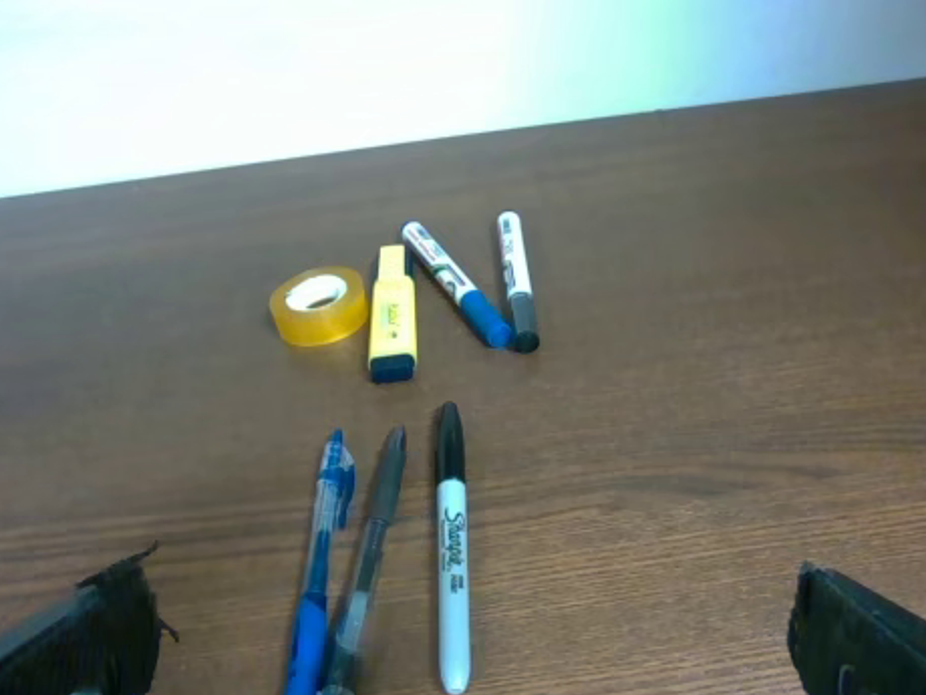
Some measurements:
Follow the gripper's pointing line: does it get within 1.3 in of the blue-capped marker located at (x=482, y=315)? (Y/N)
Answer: N
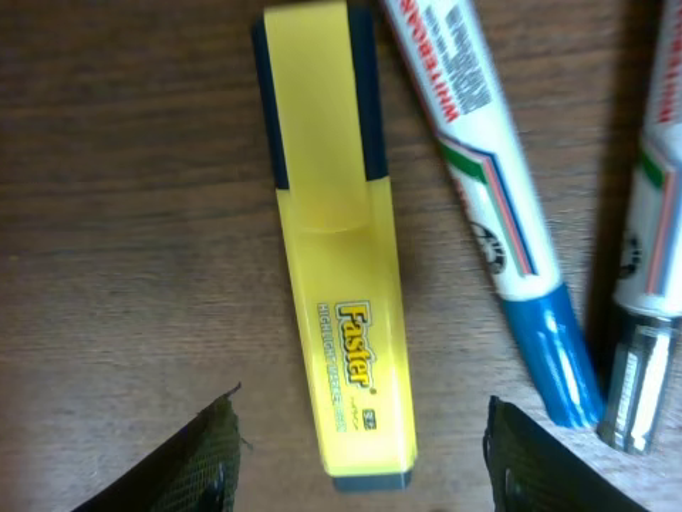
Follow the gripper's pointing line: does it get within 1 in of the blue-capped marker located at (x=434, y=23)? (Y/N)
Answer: N
